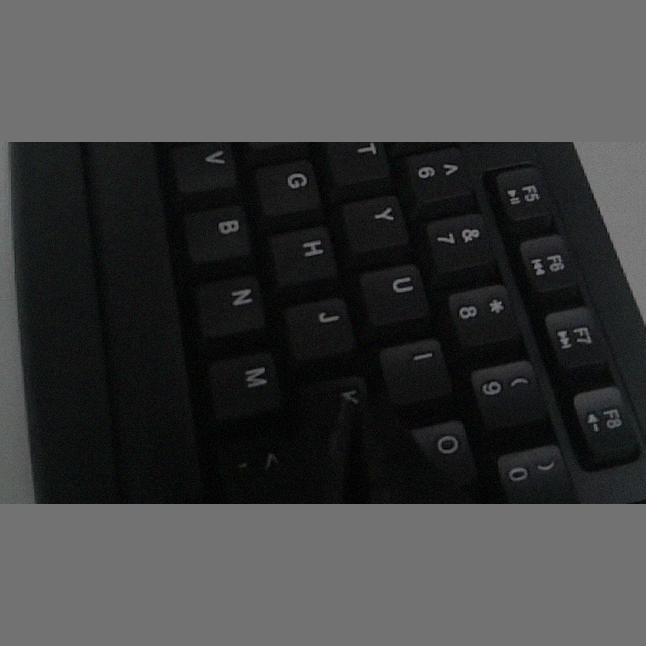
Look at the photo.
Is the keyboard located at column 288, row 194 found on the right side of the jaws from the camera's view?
no

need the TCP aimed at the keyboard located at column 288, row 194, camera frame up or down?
It's up.

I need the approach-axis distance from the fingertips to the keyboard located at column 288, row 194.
Roughly 1.8 inches.

